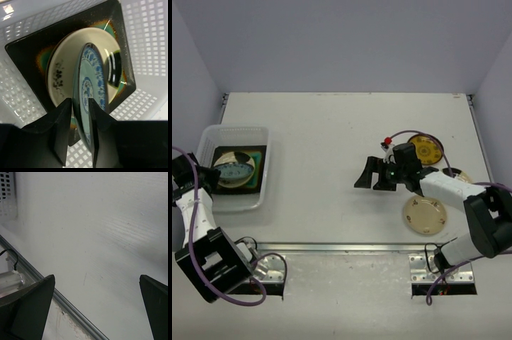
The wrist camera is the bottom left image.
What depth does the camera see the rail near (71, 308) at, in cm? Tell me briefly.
From the lens, the rail near (71, 308) is about 33.8 cm away.
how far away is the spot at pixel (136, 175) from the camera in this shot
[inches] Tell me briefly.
From the lens, the spot at pixel (136, 175) is about 6.6 in away.
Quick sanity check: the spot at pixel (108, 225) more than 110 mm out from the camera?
Yes.
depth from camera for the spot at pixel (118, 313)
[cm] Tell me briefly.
The z-distance from the camera to the spot at pixel (118, 313) is 23.5 cm.
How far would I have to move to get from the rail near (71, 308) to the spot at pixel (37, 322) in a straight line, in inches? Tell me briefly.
As the crow flies, the rail near (71, 308) to the spot at pixel (37, 322) is 9.5 in.
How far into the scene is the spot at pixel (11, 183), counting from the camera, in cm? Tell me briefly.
Along the camera's viewing axis, the spot at pixel (11, 183) is 38.5 cm out.
